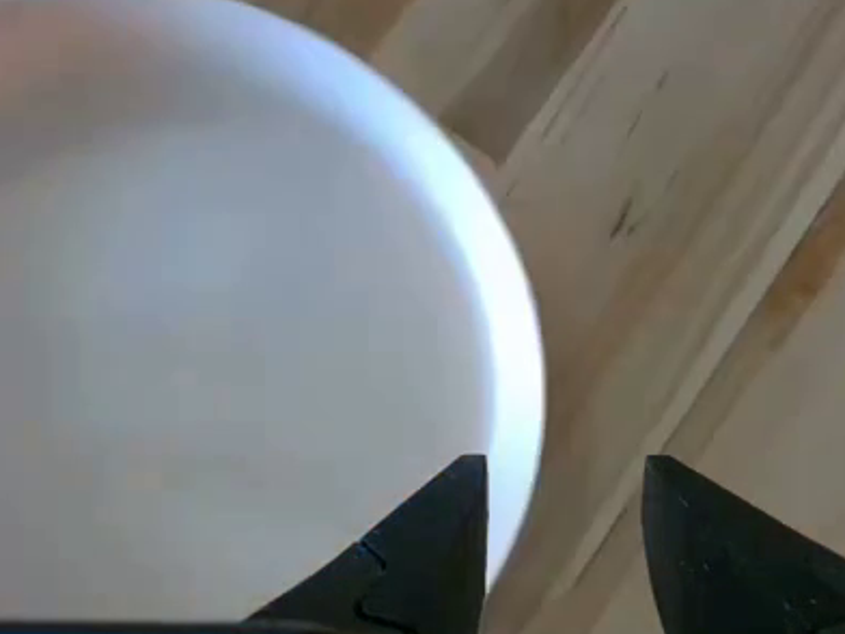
Need depth of the plate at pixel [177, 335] from the camera. Round it. approximately 7 in
For the next grasp on the plate, shift left or shift right? left
